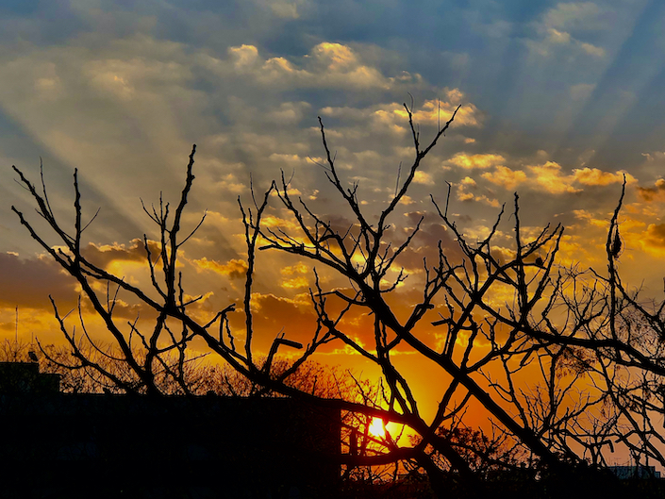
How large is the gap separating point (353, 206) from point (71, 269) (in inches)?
68.6

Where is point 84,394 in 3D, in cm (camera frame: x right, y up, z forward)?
(-1264, -737, 3700)

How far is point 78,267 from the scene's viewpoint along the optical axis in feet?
12.6

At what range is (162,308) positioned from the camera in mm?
3877

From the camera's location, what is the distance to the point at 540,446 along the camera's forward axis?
153 inches

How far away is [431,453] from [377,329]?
133cm

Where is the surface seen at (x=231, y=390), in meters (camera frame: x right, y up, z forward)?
(-0.83, -1.16, 5.98)

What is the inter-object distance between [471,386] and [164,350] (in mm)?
1710

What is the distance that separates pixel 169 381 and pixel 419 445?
21580 mm

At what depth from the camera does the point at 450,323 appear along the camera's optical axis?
4.45m

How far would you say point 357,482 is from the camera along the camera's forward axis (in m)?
7.55

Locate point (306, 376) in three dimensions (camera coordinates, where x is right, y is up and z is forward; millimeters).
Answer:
(-1063, -5134, 29145)

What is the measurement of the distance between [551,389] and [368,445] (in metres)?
2.10

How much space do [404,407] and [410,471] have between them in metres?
0.70

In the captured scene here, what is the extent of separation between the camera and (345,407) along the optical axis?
12.1ft

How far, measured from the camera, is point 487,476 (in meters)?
4.88

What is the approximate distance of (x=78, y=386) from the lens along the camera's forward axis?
34.0 metres

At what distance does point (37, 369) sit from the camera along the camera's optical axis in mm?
41760
